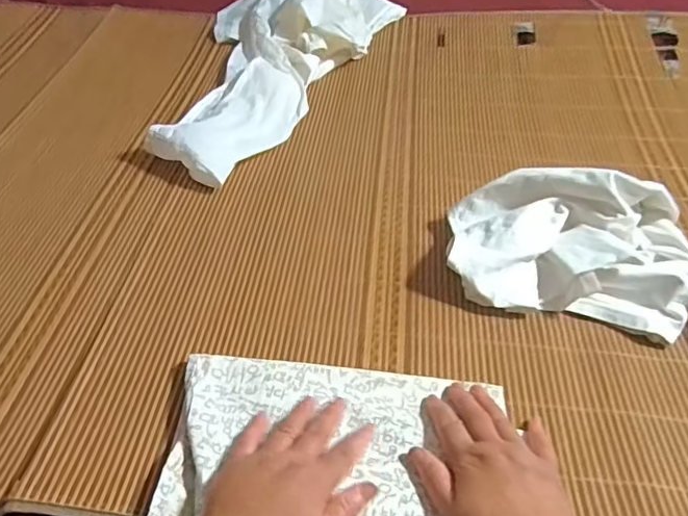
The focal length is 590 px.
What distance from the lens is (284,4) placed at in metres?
1.071

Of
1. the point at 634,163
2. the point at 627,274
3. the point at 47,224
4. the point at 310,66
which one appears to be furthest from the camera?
the point at 310,66

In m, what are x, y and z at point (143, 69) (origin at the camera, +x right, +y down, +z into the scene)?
(-0.344, -0.323, 0.985)

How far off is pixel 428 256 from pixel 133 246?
0.342 metres

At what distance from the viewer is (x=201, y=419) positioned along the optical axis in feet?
1.595

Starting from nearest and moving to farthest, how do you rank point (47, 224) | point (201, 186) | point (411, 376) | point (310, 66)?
1. point (411, 376)
2. point (47, 224)
3. point (201, 186)
4. point (310, 66)

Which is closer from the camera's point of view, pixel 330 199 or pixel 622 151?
pixel 330 199

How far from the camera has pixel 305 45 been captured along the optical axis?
1.008 meters

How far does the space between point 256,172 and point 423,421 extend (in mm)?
414

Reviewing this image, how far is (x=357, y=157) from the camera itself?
83.5 centimetres

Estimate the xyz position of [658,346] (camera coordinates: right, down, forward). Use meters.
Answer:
(0.303, 0.087, 0.603)

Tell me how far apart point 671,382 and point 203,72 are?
826 millimetres

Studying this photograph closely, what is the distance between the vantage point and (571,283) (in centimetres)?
61.6

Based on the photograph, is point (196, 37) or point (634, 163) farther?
point (196, 37)

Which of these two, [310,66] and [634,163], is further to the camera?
[310,66]

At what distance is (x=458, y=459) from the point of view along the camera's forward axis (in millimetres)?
465

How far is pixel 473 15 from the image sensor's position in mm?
1128

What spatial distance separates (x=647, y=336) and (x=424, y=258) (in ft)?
0.759

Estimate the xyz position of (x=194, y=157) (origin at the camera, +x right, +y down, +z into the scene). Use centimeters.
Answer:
(-19.1, -12.7, 73.6)

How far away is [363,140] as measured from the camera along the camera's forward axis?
2.836ft

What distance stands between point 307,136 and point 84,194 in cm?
32.3

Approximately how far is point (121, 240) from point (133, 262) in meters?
0.039

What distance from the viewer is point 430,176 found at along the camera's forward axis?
0.808m
